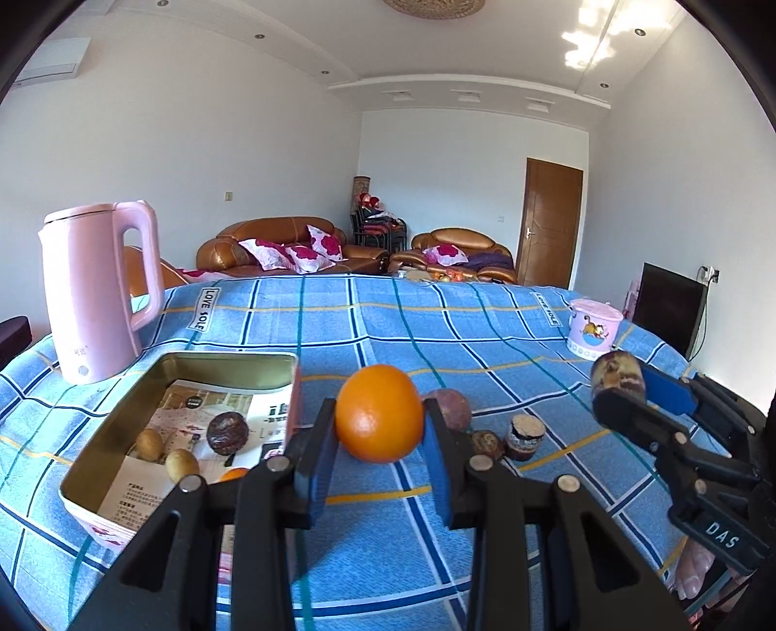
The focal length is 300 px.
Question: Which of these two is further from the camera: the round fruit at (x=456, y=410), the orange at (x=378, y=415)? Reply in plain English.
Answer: The round fruit is the farther one.

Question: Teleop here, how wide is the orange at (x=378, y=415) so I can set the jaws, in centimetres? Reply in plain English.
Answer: I'd say 3.2 cm.

